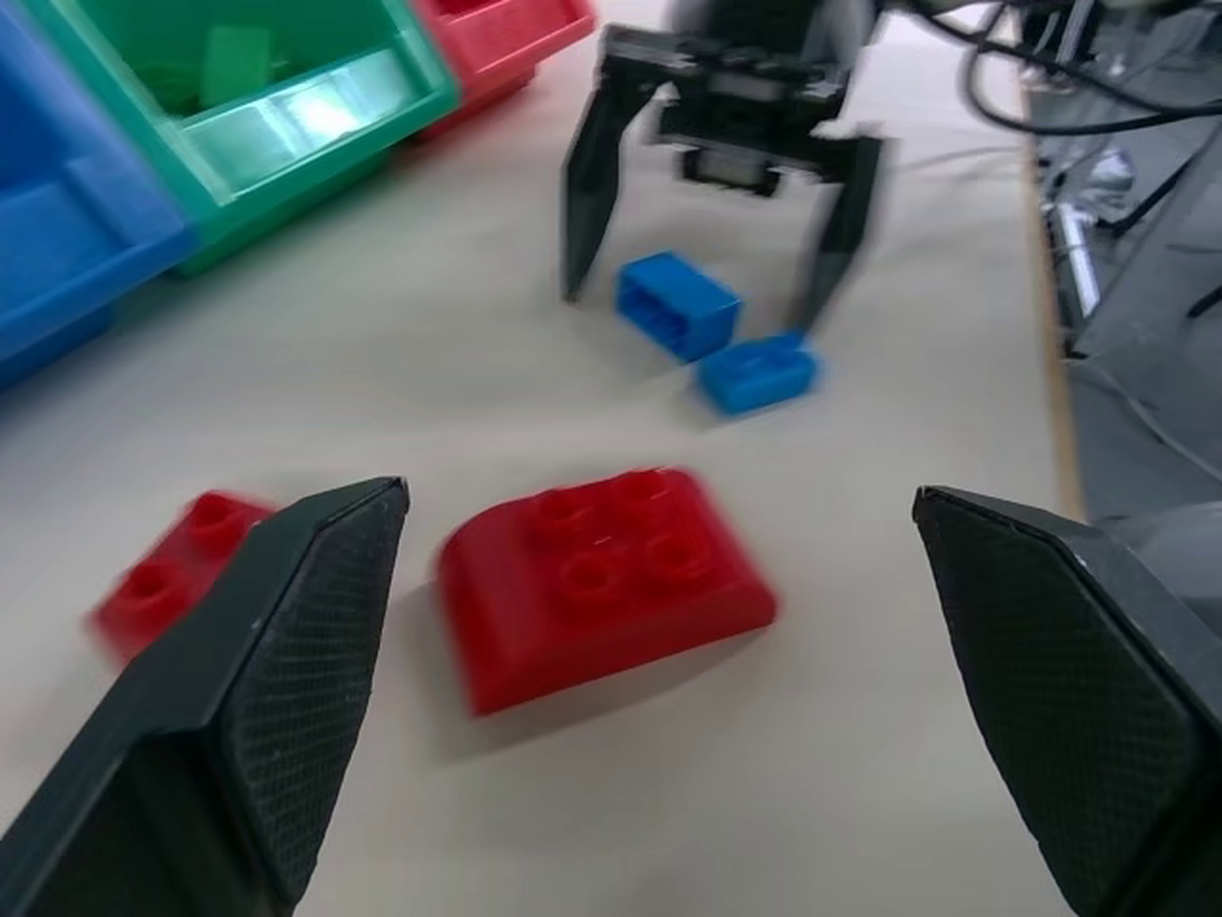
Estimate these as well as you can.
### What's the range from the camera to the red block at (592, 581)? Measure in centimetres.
roughly 13cm

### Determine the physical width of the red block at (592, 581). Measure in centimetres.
roughly 3cm

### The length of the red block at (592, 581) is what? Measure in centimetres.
roughly 5cm

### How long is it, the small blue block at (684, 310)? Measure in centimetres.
roughly 4cm

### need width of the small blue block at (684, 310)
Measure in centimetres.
roughly 2cm

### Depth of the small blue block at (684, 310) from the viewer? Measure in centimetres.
roughly 20cm

